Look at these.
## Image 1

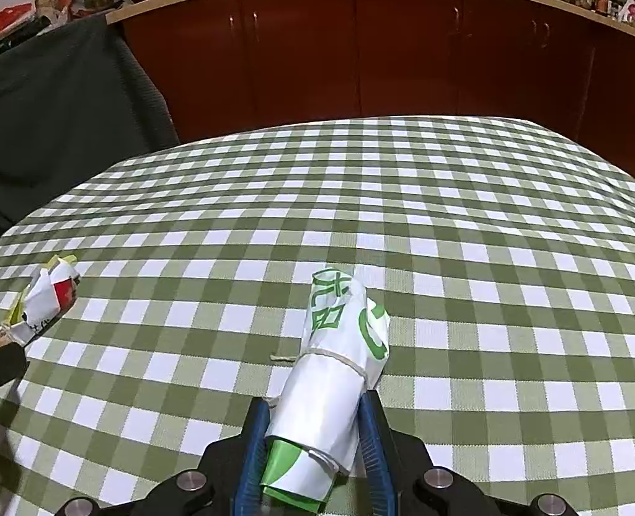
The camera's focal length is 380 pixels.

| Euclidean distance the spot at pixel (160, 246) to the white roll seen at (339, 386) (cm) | 15 |
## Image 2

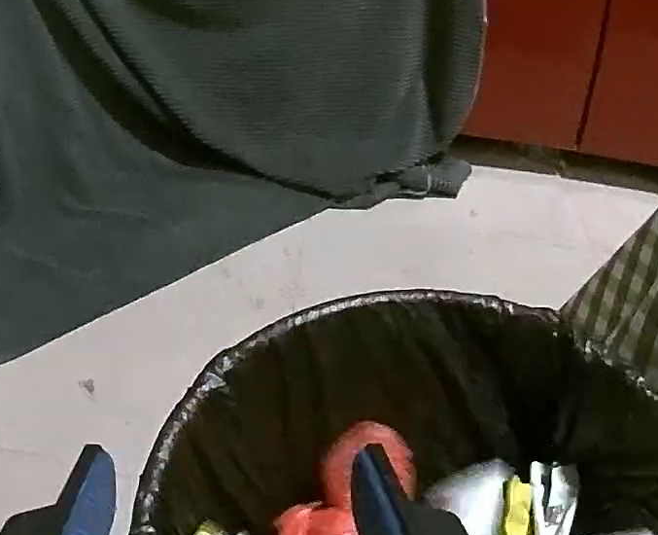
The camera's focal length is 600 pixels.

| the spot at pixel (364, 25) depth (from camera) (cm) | 111 |
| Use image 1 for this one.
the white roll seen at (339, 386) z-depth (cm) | 11 |
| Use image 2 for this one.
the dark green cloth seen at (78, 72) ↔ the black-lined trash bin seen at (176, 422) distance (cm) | 115 |
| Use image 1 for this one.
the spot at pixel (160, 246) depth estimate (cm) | 21 |
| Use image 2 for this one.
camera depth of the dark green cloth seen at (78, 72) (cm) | 115 |
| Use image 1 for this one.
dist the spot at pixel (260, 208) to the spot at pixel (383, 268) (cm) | 10 |
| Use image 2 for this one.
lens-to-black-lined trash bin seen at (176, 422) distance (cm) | 21 |
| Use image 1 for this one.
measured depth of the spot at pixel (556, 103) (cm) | 129 |
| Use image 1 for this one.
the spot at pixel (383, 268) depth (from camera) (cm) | 18 |
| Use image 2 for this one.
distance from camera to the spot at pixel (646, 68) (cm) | 113 |
